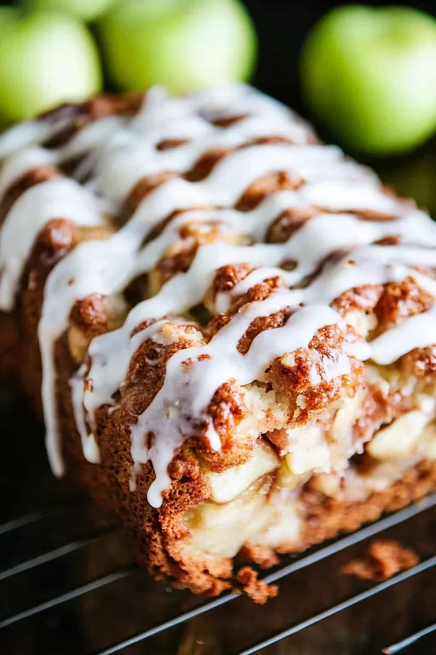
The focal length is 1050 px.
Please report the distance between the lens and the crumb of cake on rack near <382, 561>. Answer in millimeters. Around 310 mm.
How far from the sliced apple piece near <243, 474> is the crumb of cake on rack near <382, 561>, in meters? I get 0.063 m.
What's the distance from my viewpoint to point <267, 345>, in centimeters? Close to 26.9 cm.
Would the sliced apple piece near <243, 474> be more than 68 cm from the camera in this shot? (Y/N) N
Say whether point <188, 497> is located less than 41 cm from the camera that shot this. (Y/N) Y
